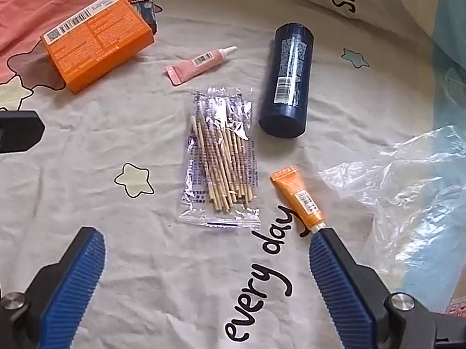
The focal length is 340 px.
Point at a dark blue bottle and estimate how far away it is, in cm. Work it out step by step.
Position in the image: (287, 78)
Opposite edges: (266, 78), (309, 82)
Size in the image = sqrt((309 - 266)^2 + (82 - 78)^2) = 43 px
True size ≈ 4.1 cm
Depth = focal length * true size / size in the image = 340 * 4.1 / 43 = 32.4 cm
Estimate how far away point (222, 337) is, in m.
0.212
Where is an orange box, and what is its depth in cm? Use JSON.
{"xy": [96, 39], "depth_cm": 30.9}
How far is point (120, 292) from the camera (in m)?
0.226
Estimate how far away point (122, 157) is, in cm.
28.2
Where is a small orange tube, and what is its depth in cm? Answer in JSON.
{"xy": [299, 198], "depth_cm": 25.9}
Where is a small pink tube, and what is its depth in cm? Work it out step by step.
Position in the image: (200, 63)
Opposite edges: (168, 78), (228, 54)
Size in the image = sqrt((228 - 168)^2 + (78 - 54)^2) = 65 px
True size ≈ 6.6 cm
Depth = focal length * true size / size in the image = 340 * 6.6 / 65 = 34.5 cm
